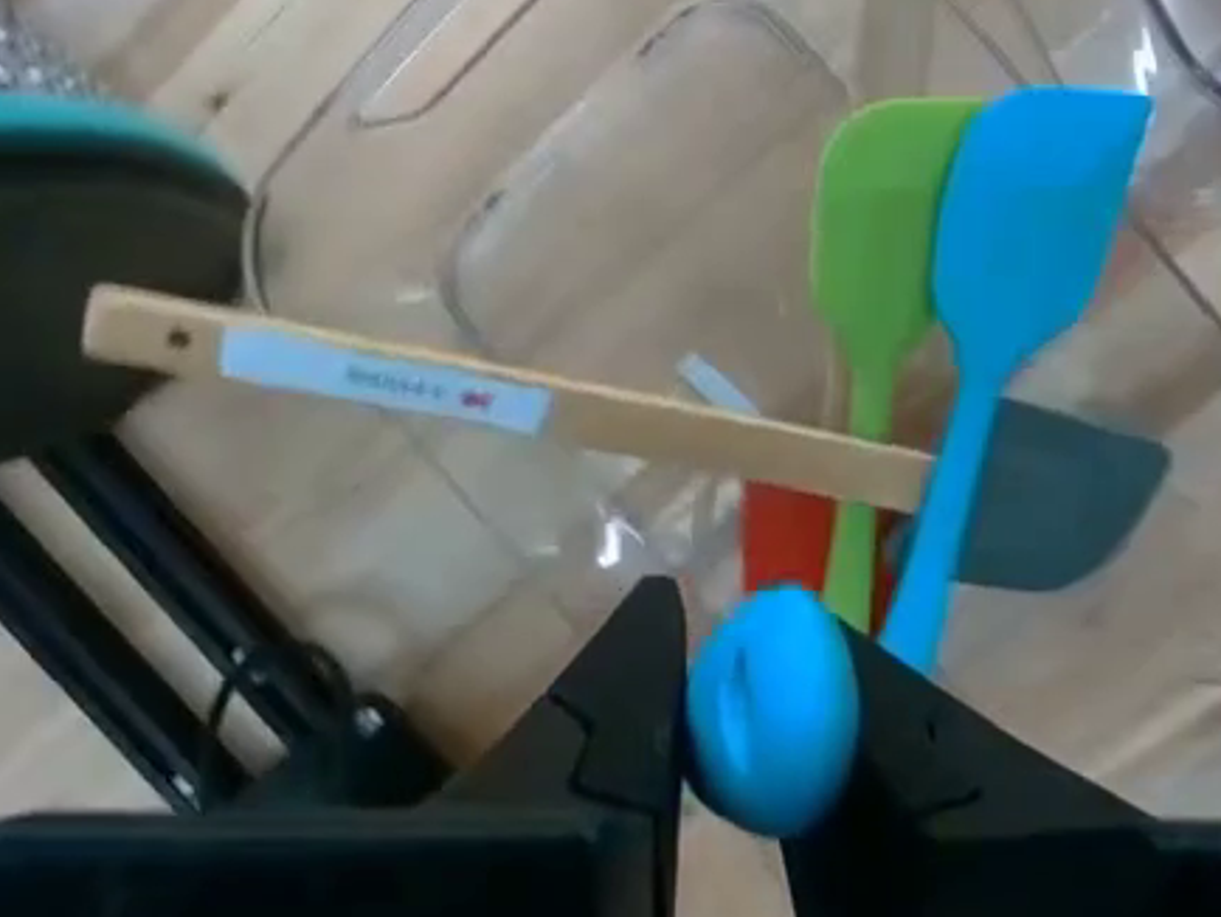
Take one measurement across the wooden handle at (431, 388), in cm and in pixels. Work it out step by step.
True size ≈ 20.4 cm
Edge pixels: (85, 318), (921, 488)
Size in pixels = √((921 − 85)² + (488 − 318)²) = 853 px
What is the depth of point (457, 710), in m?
0.34
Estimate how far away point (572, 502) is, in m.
0.32
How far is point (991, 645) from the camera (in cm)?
31.7
